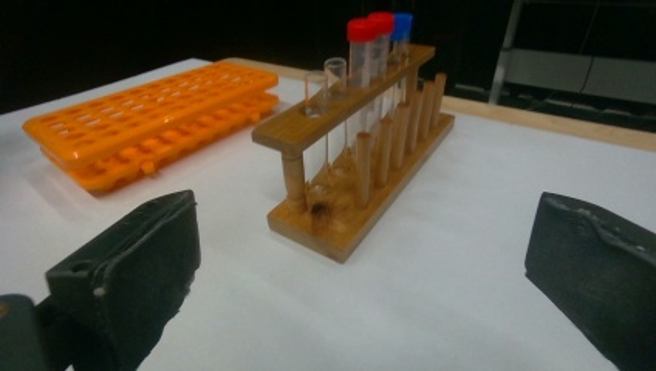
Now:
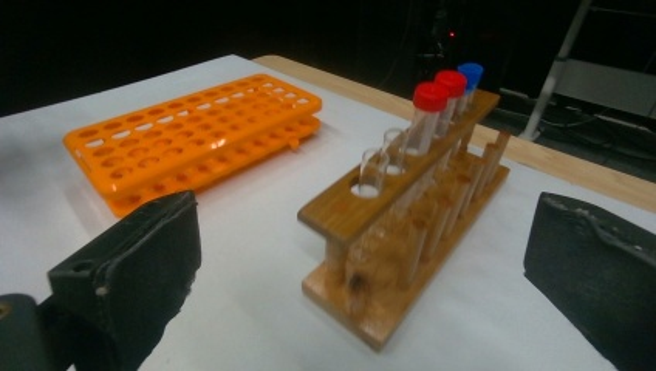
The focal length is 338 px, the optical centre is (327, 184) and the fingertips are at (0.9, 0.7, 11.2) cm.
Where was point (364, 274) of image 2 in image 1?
[325, 202]
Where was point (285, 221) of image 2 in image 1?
[250, 179]
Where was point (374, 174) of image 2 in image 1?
[319, 101]
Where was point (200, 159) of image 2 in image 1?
[159, 131]
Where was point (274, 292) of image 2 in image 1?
[242, 231]
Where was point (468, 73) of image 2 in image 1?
[398, 16]
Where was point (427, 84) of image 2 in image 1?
[359, 19]
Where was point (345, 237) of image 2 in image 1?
[295, 141]
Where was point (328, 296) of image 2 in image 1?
[291, 221]
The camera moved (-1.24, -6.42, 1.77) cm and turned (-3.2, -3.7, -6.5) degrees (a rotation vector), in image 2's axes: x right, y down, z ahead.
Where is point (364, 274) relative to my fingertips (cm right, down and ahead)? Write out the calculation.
Match in image 1: (325, 202)
Lens distortion: small
Without the rotation = (325, 202) rotated by (3.2, 3.7, 6.5) degrees = (346, 184)
Shift in y = 184 - 274 = -90 px
Pixels from centre = 184 - 184 = 0 px
Depth = (focal length * move down - pixels from centre * move ahead) / shift = (338 * (-6.42) - 0 * 1.77) / (-90) = (-2169.96 - 0) / (-90) = -2169.96 / (-90) = 24.1 cm
Right of the camera = (x - centre x) * depth / focal length = (364 - 327) * 24.1 / 338 = 2.6 cm
Down from the camera = (y - centre y) * depth / focal length = (274 - 184) * 24.1 / 338 = 6.4 cm
Offset = (right, down, depth) - fingertips = (2.6, 6.4, 24.1) - (0.9, 0.7, 11.2) = (1.7, 5.7, 12.9) cm
Between the fingers? no
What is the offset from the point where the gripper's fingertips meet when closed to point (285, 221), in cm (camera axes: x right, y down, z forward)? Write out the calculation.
Match in image 1: (250, 179)
Lens distortion: small
Without the rotation = (250, 179) rotated by (3.2, 3.7, 6.5) degrees = (275, 153)
Shift in y = 153 - 221 = -68 px
Pixels from centre = 153 - 184 = -31 px
Depth = (focal length * move down - pixels from centre * move ahead) / shift = (338 * (-6.42) - (-31) * 1.77) / (-68) = (-2169.96 - (-54.87)) / (-68) = -2115.09 / (-68) = 31.1 cm
Right of the camera = (x - centre x) * depth / focal length = (285 - 327) * 31.1 / 338 = -3.9 cm
Down from the camera = (y - centre y) * depth / focal length = (221 - 184) * 31.1 / 338 = 3.4 cm
Offset = (right, down, depth) - fingertips = (-3.9, 3.4, 31.1) - (0.9, 0.7, 11.2) = (-4.8, 2.7, 19.9) cm
Between the fingers? no
